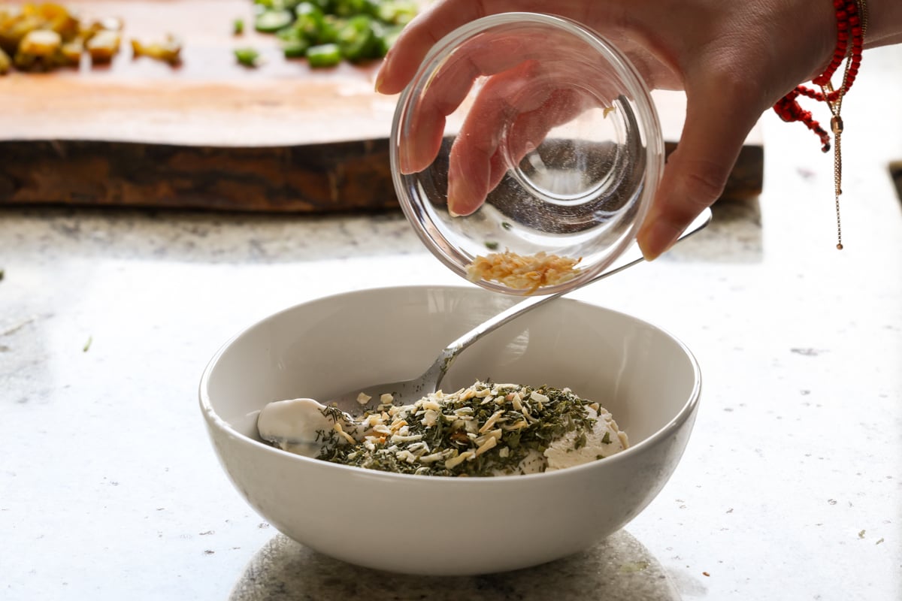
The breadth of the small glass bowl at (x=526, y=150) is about 0.081 m.
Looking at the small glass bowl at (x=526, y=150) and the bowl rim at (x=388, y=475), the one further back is the small glass bowl.
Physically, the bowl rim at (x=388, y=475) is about 0.132 m in length.
